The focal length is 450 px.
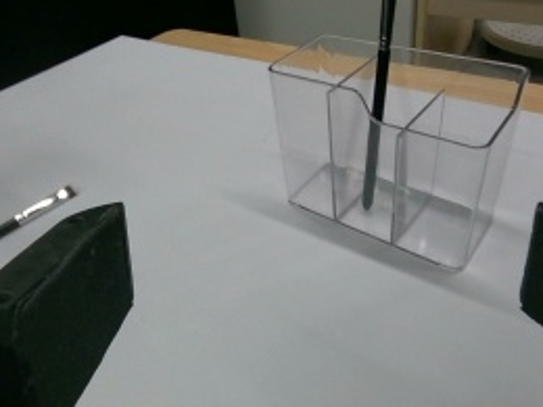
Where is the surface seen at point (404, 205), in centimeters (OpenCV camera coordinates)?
(7.4, 0.1, 24.9)

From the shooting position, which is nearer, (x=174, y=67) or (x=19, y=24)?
(x=174, y=67)

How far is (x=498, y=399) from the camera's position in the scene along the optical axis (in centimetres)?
19.8

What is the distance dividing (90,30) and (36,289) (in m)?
1.591

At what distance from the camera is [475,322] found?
0.229 metres

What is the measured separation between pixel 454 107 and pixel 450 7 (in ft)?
4.238

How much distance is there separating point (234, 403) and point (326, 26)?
1.570 metres

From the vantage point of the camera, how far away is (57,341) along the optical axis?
69 millimetres

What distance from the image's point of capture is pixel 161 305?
26.5 centimetres

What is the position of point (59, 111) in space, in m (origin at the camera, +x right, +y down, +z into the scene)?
(-0.225, -0.098, 0.486)

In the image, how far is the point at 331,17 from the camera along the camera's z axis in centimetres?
156.2

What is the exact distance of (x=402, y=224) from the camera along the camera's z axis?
0.850 feet

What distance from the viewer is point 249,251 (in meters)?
0.289

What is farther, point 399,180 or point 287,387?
point 399,180

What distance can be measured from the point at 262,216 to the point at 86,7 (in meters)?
1.385

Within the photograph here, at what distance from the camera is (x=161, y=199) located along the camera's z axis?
0.344 metres

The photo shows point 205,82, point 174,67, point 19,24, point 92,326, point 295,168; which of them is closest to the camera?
point 92,326

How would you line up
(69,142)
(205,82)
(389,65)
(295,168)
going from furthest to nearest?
(205,82)
(69,142)
(295,168)
(389,65)

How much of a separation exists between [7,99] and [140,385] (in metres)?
0.439

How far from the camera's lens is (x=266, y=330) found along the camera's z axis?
0.795 ft

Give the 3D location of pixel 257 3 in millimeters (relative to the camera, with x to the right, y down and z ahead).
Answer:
(-49, -759, 1698)

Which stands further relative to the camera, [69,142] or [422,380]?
[69,142]

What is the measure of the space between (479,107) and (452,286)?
10.1 cm
